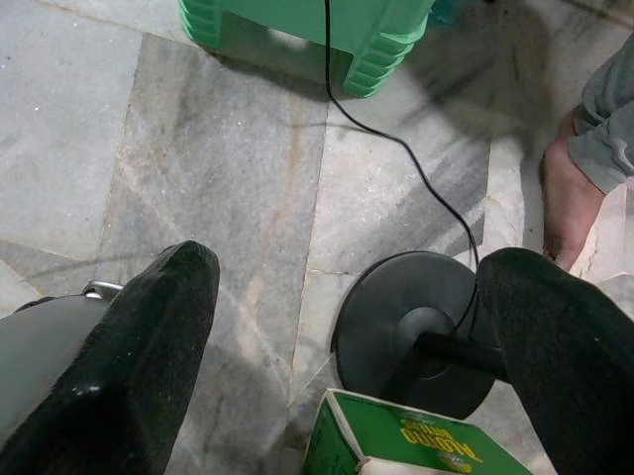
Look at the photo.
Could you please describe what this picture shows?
The picture shows two dark gripper fingers above a grey stone-tiled floor, with a round black base, a black cable, a green plastic object, a green box with yellow lettering and a person's bare foot.

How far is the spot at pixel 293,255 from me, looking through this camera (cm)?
Around 65.9 cm.

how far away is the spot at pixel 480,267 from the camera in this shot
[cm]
Around 10.3 cm.

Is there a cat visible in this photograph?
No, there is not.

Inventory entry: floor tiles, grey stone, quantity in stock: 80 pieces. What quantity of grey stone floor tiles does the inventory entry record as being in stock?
The inventory entry records 80 pieces in stock.

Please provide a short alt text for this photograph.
Two dark gripper fingers are held above a grey tiled floor with several objects on it.

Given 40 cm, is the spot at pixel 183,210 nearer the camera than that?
No.

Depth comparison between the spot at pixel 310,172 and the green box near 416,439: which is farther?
The spot at pixel 310,172.

